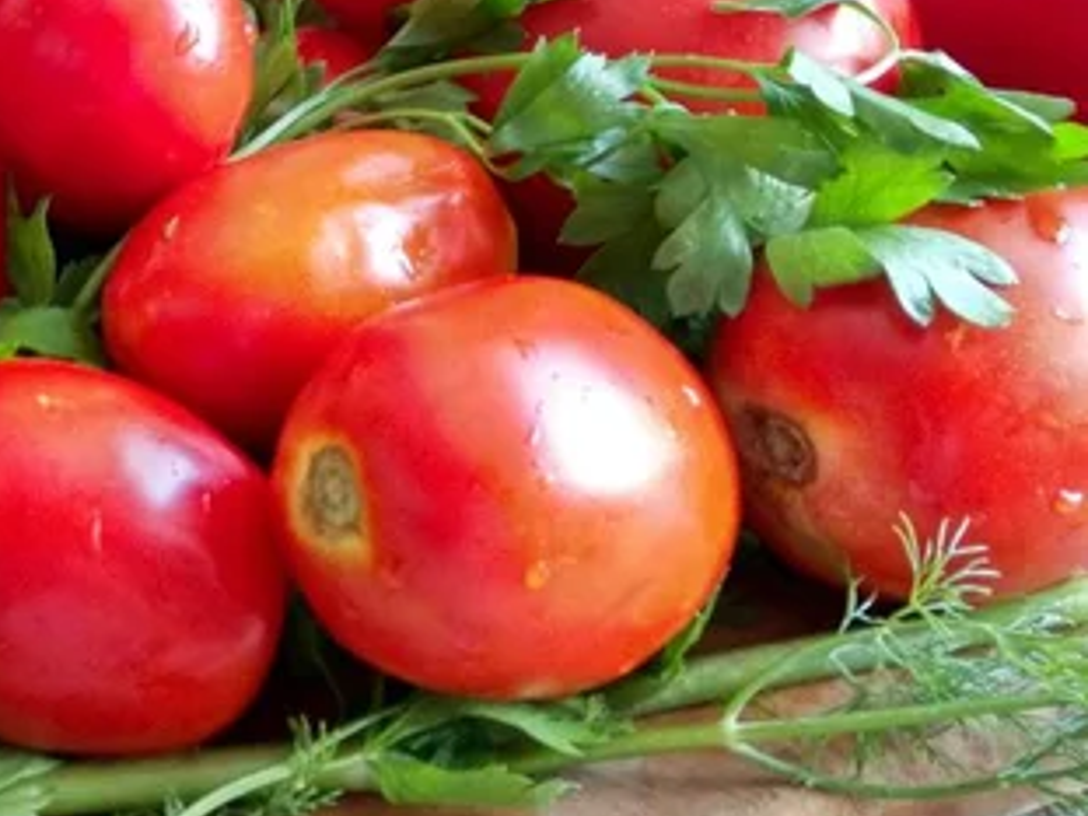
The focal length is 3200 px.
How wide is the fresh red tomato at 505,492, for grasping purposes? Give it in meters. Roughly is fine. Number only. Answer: 0.07
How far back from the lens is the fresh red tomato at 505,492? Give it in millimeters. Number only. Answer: 490
